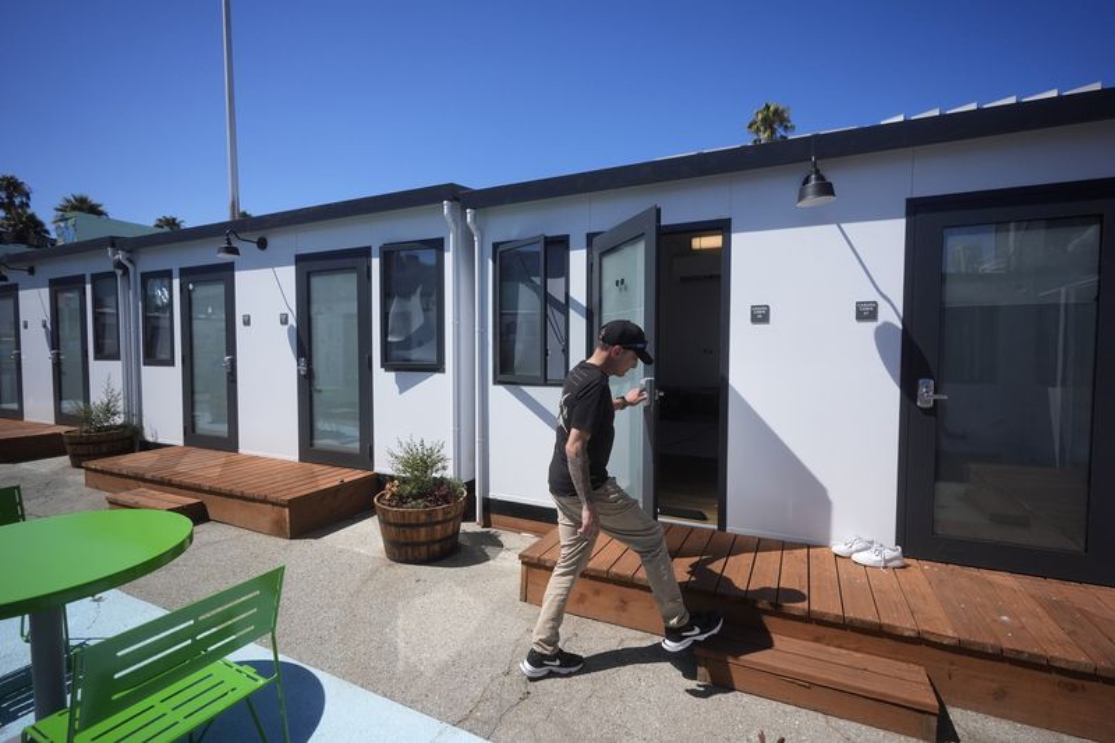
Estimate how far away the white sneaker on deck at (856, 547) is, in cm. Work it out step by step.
Endpoints: (834, 554), (870, 538)
Actual size ~ 24.1 cm
Apparent size = sqrt((870 - 834)**2 + (554 - 538)**2) = 39 px
Focal length ~ 500 px
Depth = focal length * actual size / apparent size = 500 * 24.1 / 39 = 309.0 cm
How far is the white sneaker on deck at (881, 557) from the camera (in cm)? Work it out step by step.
Endpoints: (851, 555), (905, 562)
Actual size ~ 31.8 cm
Apparent size = sqrt((905 - 851)**2 + (562 - 555)**2) = 54 px
Depth = focal length * actual size / apparent size = 500 * 31.8 / 54 = 294.4 cm
